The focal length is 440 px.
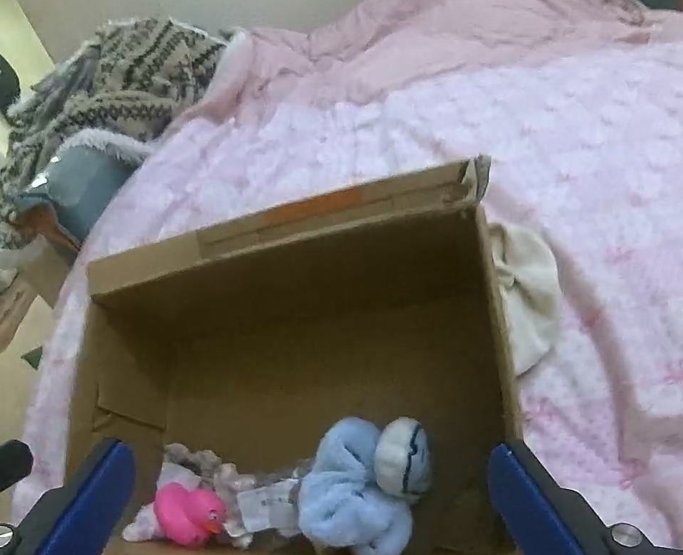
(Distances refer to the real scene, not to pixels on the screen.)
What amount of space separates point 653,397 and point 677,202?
0.800 feet

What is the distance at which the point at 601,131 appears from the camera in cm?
50.0

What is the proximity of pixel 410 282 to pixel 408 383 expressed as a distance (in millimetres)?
68

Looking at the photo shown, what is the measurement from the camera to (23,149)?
0.81 m

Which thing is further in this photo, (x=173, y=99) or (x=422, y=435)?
(x=173, y=99)

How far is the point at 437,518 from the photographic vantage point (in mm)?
238

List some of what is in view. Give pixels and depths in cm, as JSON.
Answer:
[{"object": "light blue plush cloth", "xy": [355, 505], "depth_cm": 21.1}, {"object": "cream cloth", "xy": [527, 297], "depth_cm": 32.5}, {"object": "pink rubber duck", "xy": [187, 512], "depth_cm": 24.7}]

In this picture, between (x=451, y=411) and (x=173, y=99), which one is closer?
(x=451, y=411)

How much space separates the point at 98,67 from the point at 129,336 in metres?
0.84

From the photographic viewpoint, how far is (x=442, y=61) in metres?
0.94

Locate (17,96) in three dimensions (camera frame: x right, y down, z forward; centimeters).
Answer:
(-230.8, -140.0, 238.0)

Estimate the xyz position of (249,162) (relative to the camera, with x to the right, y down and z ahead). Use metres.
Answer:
(-0.152, -0.194, 0.711)

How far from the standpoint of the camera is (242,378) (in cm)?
33.9

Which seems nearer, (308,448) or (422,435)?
(422,435)

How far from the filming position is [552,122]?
1.809 feet

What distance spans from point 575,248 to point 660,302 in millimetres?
95

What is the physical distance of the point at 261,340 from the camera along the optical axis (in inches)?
13.74

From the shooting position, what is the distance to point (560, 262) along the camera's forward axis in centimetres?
35.4
